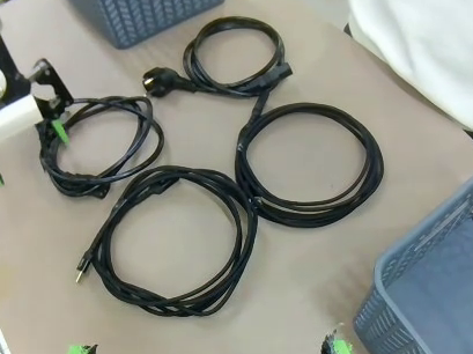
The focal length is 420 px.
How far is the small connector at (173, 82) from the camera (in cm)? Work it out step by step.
True size ≈ 6.4 cm
Edge pixels: (143, 82), (193, 82)
Size in the image = 193 - 143 = 50 px
Depth = focal length · true size / size in the image = 420 · 6.4 / 50 = 53.8 cm
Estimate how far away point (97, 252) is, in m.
0.43
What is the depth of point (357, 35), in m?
0.53
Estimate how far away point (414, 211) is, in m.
0.42
